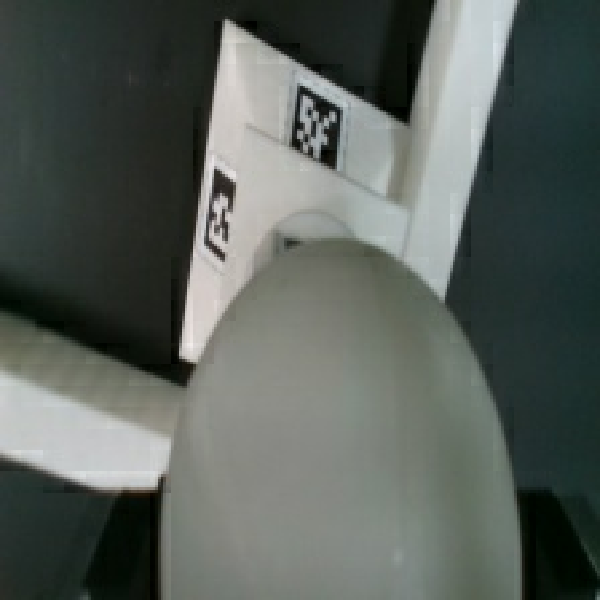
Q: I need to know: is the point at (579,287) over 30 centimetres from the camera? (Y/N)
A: N.
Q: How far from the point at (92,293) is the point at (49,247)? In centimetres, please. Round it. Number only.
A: 2
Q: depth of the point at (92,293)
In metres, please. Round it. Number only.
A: 0.20
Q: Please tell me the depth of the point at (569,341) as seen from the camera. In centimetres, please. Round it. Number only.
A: 22
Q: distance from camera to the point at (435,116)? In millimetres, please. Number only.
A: 171
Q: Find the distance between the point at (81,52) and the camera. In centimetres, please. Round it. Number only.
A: 18
